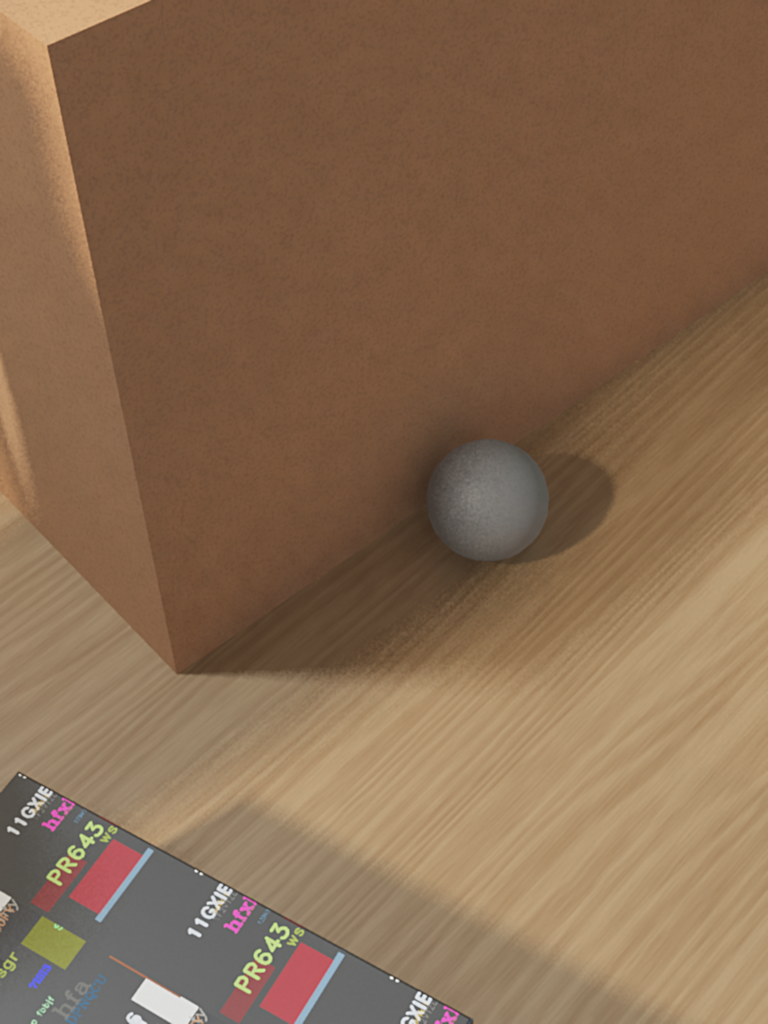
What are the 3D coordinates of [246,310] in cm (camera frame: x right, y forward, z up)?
(-3.6, 38.8, 5.3)

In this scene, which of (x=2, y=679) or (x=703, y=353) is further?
(x=703, y=353)

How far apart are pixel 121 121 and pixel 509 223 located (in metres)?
0.16

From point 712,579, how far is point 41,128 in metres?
0.27

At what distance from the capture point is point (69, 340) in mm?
380

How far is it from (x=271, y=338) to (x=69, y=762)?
0.473 feet

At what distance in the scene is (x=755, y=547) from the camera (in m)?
0.49

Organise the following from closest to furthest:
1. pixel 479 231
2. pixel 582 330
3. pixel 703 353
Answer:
pixel 479 231
pixel 582 330
pixel 703 353

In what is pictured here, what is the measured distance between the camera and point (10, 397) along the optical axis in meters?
0.45

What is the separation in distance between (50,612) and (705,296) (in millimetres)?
270

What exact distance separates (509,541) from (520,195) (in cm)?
10.7

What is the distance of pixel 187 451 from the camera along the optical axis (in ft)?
1.33

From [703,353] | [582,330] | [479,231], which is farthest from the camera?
[703,353]

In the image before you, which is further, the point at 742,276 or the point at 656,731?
the point at 742,276

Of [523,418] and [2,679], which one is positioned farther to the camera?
[523,418]

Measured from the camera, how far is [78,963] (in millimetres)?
331

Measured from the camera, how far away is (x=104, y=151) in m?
0.33

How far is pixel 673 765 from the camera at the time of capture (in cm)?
44.1

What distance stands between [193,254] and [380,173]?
6.1 cm

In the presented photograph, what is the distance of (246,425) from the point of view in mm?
416

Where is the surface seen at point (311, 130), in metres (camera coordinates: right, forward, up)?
(-0.018, 0.365, 0.094)

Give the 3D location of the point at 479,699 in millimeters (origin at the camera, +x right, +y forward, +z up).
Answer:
(29, 457, -58)

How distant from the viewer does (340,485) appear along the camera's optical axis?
46.6 cm
